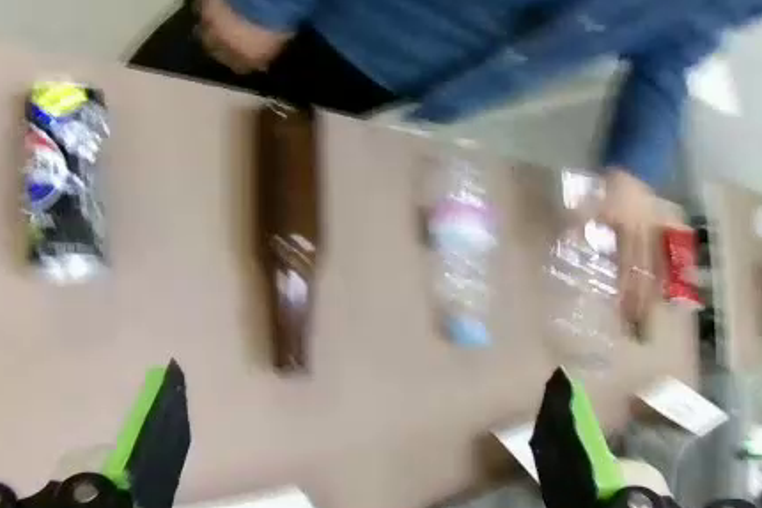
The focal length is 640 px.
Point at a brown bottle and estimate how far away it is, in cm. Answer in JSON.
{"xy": [286, 130], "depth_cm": 45.2}
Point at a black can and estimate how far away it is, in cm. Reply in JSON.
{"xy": [64, 112], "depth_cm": 35.6}
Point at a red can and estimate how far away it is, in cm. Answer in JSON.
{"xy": [679, 241], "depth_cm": 88.5}
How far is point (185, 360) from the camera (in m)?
0.430
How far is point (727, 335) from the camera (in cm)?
160.7
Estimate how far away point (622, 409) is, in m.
0.782
